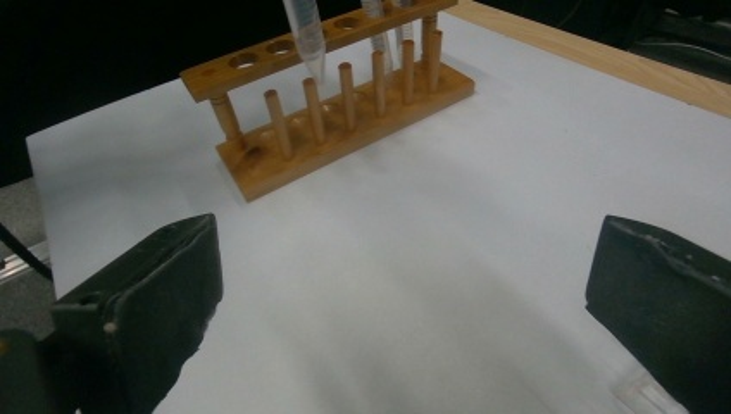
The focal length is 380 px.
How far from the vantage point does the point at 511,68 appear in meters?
0.40

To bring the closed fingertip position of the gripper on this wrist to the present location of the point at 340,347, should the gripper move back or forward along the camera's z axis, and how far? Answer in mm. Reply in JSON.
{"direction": "forward", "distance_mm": 100}

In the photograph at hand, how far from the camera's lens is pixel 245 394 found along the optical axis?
0.654ft

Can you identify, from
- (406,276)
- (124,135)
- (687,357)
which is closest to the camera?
(687,357)

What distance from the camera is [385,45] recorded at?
327mm

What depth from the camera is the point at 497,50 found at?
1.390ft

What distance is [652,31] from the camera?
1.62 meters

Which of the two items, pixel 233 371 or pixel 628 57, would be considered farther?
pixel 628 57

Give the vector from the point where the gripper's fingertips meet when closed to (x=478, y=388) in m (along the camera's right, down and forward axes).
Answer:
(0.050, 0.088, 0.080)

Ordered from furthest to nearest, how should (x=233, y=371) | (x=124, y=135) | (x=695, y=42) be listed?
(x=695, y=42) → (x=124, y=135) → (x=233, y=371)

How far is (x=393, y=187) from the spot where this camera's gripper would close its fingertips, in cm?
18.4

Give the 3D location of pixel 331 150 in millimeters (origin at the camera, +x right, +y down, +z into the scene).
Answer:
(-27, -46, 309)

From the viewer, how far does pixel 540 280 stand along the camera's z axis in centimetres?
23.1

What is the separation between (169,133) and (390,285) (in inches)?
10.77

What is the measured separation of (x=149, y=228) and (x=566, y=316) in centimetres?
29.3

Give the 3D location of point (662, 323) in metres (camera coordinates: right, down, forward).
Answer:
(0.055, 0.022, 0.069)

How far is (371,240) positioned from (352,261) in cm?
2.1

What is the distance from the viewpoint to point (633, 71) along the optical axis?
1.338 feet

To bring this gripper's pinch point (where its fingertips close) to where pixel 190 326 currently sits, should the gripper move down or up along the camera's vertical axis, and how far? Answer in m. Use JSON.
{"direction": "down", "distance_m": 0.017}

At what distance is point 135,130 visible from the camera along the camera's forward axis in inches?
14.80

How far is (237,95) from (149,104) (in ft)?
0.32

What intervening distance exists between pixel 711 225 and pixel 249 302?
1.004 ft

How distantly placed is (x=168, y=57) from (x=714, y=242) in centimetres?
76.3

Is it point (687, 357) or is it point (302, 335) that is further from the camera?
point (302, 335)

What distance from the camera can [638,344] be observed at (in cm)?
7.4

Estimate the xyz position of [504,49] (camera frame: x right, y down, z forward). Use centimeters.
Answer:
(15.9, -17.9, 42.4)

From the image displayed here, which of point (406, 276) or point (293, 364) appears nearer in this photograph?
point (293, 364)
